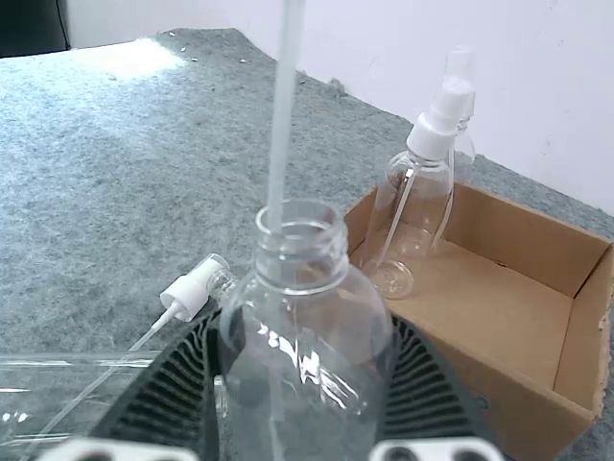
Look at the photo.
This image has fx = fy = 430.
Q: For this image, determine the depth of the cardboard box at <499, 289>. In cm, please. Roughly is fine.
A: Approximately 30 cm
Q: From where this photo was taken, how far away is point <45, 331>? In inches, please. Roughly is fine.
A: Approximately 9 in
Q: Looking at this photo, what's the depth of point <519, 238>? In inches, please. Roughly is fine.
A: Approximately 12 in
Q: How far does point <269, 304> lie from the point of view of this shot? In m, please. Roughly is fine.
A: Approximately 0.11 m
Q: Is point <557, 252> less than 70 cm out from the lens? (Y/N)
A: Y
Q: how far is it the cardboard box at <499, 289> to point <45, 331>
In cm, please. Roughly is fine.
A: Approximately 28 cm
